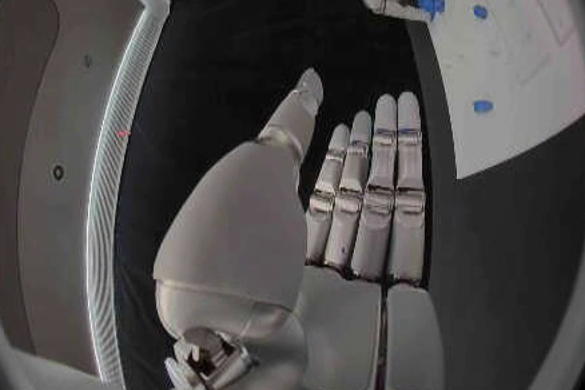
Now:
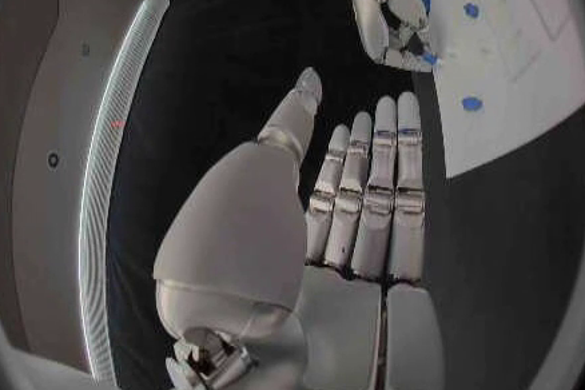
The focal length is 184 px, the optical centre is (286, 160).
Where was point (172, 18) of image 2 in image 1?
[173, 26]
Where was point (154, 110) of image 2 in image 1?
[157, 118]
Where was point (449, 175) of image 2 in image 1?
[459, 176]
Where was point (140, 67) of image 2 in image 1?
[143, 76]
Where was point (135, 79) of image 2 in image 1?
[138, 88]
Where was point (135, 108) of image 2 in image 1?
[139, 118]
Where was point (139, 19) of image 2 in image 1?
[140, 29]
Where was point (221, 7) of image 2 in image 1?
[221, 13]
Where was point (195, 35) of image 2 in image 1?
[197, 42]
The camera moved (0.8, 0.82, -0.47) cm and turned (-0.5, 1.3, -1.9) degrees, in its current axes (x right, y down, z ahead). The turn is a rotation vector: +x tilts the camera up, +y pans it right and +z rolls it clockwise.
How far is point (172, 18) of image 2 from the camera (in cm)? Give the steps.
In image 1: (173, 26)
Lens distortion: too large to triangulate
Depth by eye ~ 123.9 cm
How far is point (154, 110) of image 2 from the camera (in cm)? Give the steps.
In image 1: (157, 118)
Lens distortion: too large to triangulate
Depth by eye ~ 102.2 cm
